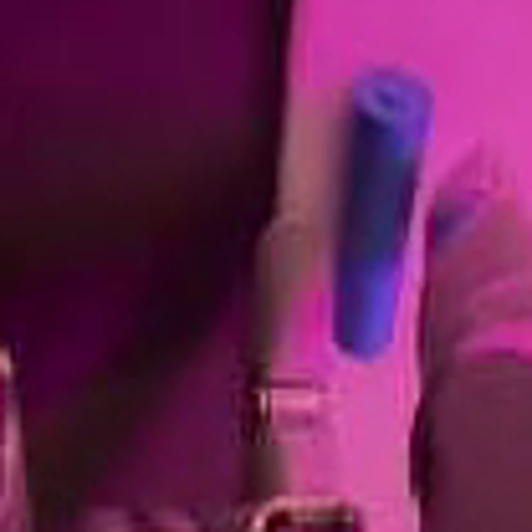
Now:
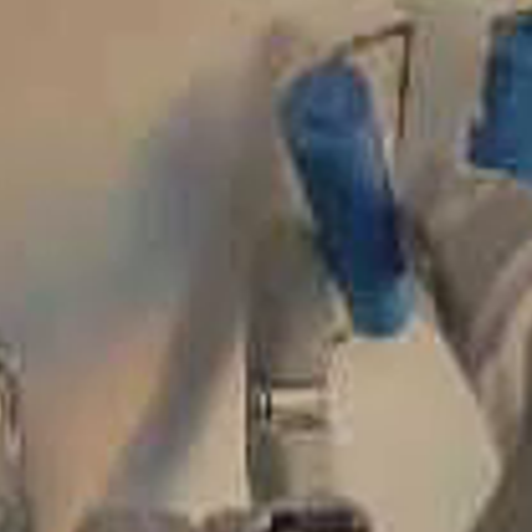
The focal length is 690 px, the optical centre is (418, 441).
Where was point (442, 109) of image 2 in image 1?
out of view
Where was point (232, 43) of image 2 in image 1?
out of view
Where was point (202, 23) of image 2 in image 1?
out of view
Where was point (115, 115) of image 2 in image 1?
out of view
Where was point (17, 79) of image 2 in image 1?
out of view
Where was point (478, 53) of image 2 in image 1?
out of view
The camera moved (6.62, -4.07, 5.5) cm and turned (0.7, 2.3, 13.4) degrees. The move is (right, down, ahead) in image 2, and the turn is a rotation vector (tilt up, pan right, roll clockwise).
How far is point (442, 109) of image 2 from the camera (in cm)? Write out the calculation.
Same point in image 1: out of view, so can't triangulate
Estimated depth ≈ 13.5 cm
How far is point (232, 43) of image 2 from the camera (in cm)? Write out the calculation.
Same point in image 1: out of view, so can't triangulate
Estimated depth ≈ 10.8 cm
